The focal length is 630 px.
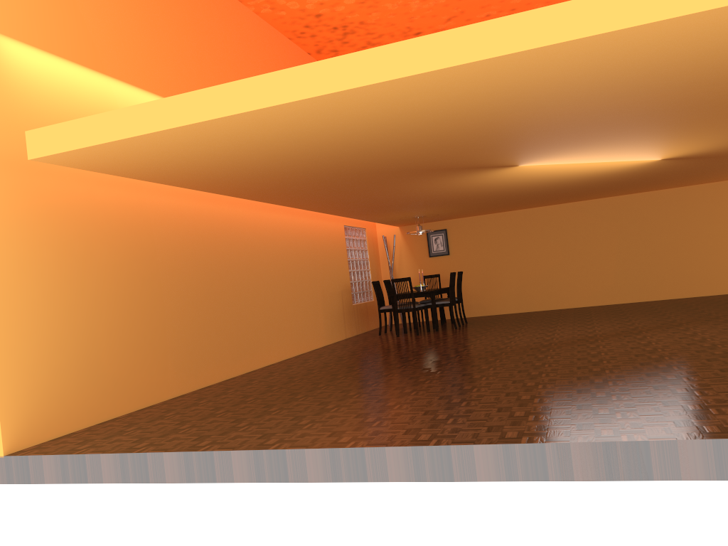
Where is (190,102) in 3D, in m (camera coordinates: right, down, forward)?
(-0.91, -0.89, 3.30)

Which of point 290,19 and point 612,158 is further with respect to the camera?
point 290,19

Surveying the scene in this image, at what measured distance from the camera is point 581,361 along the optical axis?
191 inches

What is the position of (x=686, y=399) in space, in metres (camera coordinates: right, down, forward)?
(1.66, 0.65, 3.25)

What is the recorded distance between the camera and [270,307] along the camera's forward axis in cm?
718

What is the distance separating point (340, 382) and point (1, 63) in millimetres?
3285

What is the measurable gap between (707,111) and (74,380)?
4808 mm

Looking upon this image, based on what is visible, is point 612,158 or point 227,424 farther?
point 612,158

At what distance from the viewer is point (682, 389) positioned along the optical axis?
349cm

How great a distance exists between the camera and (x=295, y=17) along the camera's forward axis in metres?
7.90

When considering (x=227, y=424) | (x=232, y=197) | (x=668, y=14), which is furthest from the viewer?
(x=232, y=197)

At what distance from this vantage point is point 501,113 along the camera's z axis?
382 cm

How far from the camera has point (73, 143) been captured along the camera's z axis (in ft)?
11.6

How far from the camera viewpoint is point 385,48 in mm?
2954

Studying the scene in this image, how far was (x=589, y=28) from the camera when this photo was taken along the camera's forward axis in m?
2.67

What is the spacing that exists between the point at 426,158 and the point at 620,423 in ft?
8.95

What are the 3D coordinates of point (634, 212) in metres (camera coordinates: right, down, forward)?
(4.28, -0.96, 9.98)

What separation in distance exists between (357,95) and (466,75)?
1.77 ft

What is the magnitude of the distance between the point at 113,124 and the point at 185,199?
2406 mm

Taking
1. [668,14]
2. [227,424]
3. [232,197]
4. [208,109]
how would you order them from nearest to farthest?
[668,14], [208,109], [227,424], [232,197]

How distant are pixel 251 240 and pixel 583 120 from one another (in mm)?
3869

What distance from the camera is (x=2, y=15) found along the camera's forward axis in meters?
4.12

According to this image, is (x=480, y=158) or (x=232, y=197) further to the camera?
(x=232, y=197)
